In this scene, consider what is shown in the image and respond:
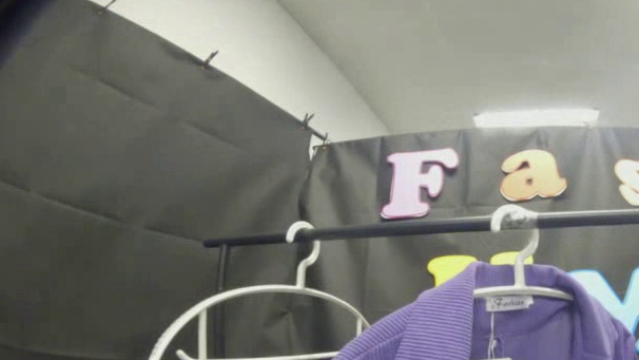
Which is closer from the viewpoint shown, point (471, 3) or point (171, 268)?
point (171, 268)

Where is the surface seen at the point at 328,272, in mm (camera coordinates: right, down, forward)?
(24, 381, 1198)

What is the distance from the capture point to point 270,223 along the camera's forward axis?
1323mm

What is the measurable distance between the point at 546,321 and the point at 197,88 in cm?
135.9

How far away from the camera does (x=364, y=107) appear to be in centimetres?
284.7

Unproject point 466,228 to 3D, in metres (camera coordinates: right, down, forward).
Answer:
(0.159, 0.058, 0.336)

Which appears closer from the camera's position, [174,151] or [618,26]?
[174,151]

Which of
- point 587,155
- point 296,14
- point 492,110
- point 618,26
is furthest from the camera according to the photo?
point 492,110

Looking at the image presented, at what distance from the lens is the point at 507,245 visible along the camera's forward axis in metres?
0.865

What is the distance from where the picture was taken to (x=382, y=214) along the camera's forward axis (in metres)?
1.239

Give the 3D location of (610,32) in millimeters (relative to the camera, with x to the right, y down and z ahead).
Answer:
(1729, -1328, 1459)

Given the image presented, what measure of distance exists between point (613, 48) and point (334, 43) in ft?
6.674

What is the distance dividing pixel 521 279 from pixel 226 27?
6.025 ft

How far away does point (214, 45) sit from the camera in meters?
1.484

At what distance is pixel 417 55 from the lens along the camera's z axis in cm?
242.0

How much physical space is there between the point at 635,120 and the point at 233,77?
308.8 cm

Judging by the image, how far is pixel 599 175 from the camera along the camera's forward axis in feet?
2.698

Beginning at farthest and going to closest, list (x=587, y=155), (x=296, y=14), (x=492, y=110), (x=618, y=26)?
1. (x=492, y=110)
2. (x=296, y=14)
3. (x=618, y=26)
4. (x=587, y=155)

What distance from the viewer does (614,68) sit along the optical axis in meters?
1.689

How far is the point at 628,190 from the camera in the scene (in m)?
0.720

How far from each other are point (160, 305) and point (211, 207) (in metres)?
0.411

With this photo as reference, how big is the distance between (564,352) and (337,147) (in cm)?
142.0
